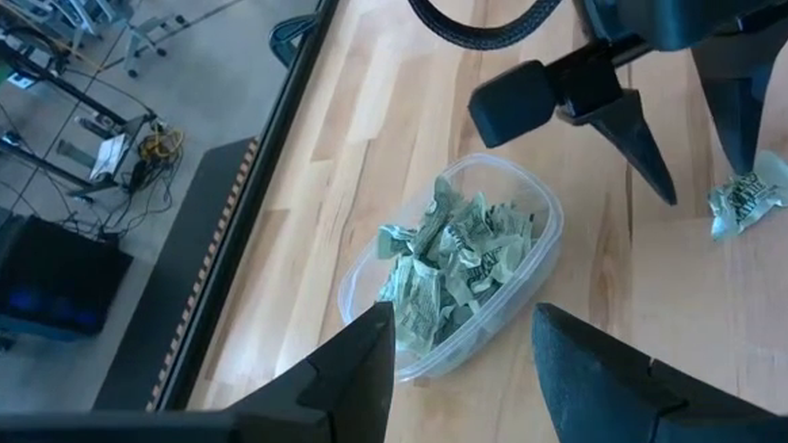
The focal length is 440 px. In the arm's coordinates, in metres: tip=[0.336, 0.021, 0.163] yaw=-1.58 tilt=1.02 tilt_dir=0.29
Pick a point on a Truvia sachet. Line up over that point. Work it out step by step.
Truvia sachet: at (768, 187)
Going straight down, the gripper lands at: (580, 437)
Error right in the image ~ 0.122 m
Error up in the image ~ 0.107 m
Image right, in the arm's axes = (cos(yaw), sin(yaw)) = (cos(-1.58), sin(-1.58)) = (-0.009, -1.000)
Image up, in the arm's axes = (-sin(yaw), cos(yaw)) = (1.000, -0.009)
Move = error right * image right + error up * image up = 0.122 * (-0.009, -1.000) + 0.107 * (1.000, -0.009) = (0.106, -0.123) m
New position = tip + move = (0.336, 0.021) + (0.106, -0.123) = (0.442, -0.102) m
Length of the move = sqrt(0.106**2 + (-0.123)**2) = 0.162 m
Lined up before moving (within 0.02 m)? 0.162 >= 0.02, so no
